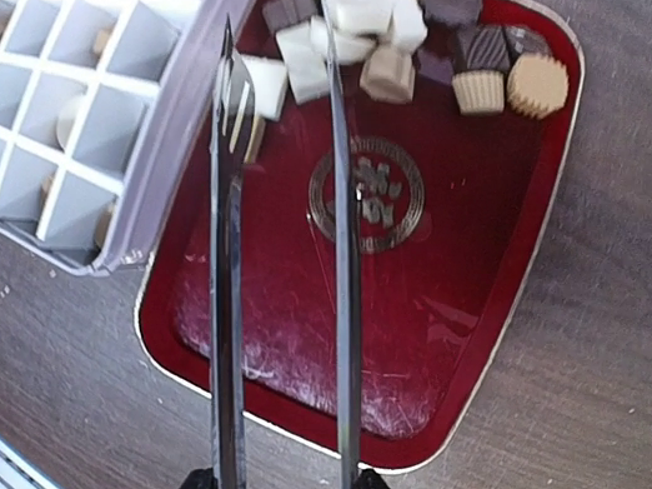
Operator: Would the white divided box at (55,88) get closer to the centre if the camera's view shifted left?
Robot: Yes
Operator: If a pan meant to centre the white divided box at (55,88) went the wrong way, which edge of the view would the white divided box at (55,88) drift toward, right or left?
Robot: Left
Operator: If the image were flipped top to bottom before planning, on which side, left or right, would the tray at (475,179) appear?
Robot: Right
